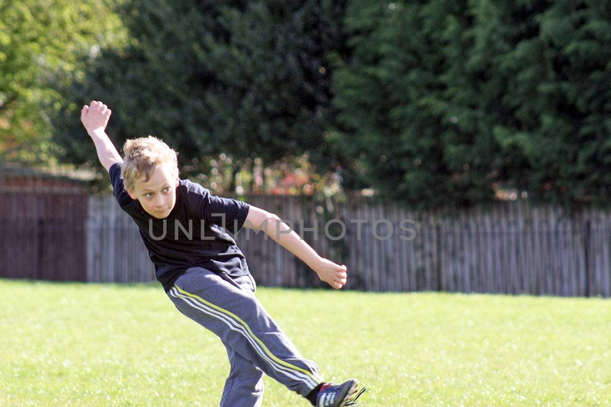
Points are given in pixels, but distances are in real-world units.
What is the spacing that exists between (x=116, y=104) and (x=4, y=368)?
26902 millimetres

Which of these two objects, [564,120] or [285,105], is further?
[285,105]

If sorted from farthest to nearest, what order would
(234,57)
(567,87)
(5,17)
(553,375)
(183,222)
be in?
(5,17)
(234,57)
(567,87)
(553,375)
(183,222)

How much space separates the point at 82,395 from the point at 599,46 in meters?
20.4

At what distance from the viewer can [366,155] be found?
128 ft

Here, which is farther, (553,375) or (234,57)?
(234,57)

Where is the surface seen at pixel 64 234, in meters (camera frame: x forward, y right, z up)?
(47.30, -5.86, -0.75)

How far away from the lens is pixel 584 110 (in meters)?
33.8

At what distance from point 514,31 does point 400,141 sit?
14.5 feet

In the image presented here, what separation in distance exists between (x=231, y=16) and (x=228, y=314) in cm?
3042

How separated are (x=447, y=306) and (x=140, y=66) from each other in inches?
604

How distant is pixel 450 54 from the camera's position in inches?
1418

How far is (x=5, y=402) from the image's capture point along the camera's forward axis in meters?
13.8

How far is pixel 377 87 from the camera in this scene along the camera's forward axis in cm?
3852

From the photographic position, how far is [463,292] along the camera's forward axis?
39.7 m

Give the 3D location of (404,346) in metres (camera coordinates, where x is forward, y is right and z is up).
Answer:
(20.09, 1.02, -1.48)

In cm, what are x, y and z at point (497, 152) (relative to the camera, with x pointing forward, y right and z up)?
(3619, 355, 95)

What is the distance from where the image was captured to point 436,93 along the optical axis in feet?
122

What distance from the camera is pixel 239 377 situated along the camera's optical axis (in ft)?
32.8

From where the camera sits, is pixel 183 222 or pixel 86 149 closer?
pixel 183 222

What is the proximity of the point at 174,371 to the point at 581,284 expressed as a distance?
70.0 ft

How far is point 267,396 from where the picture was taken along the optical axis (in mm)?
14466

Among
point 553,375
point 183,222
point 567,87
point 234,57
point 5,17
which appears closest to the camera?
point 183,222
